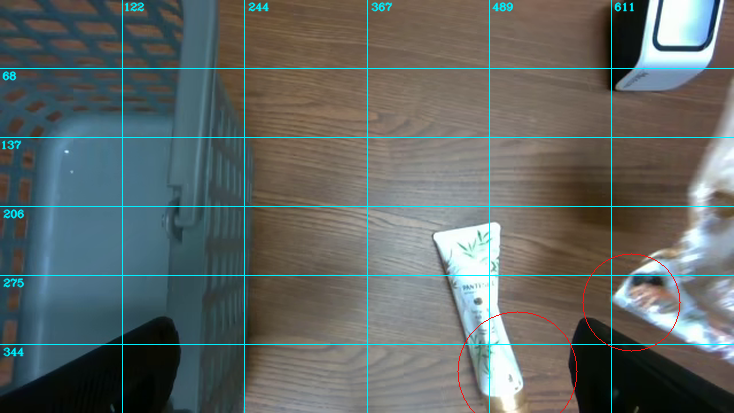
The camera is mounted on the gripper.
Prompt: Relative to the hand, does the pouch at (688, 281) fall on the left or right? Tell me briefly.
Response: The pouch at (688, 281)? right.

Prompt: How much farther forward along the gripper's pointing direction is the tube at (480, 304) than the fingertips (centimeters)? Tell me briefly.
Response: Around 25.7 cm forward.

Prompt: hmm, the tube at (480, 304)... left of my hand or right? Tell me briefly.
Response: Confirmed: right.

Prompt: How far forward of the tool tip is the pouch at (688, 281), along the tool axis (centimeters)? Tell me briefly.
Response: Roughly 17.7 cm ahead of the tips.

